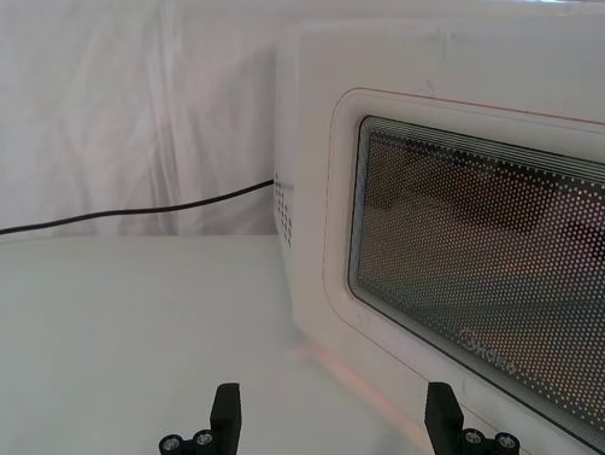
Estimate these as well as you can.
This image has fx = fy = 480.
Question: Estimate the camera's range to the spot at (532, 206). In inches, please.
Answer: 8.6 inches

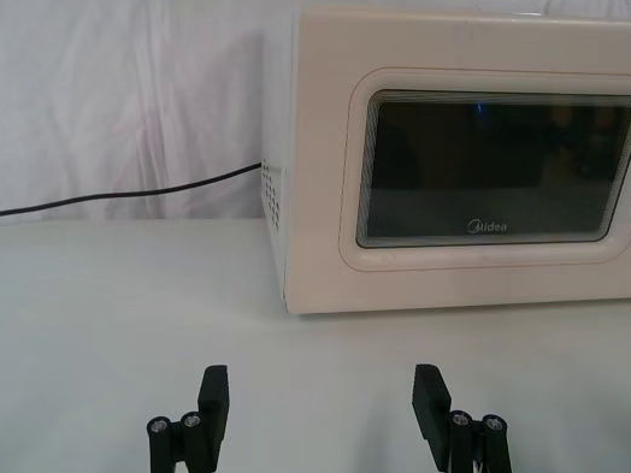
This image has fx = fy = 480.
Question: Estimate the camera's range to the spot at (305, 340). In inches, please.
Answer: 15.8 inches

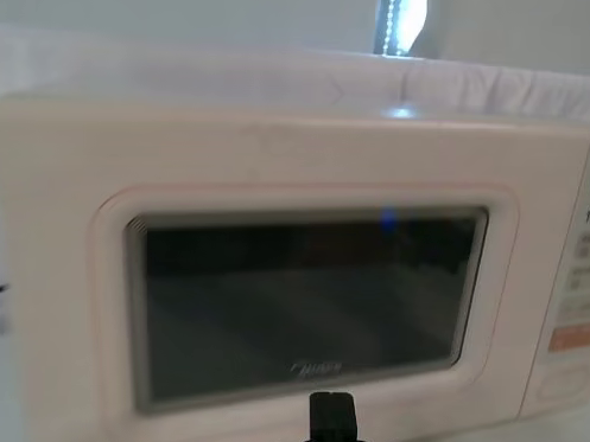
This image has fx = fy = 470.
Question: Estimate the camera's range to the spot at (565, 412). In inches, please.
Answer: 15.9 inches

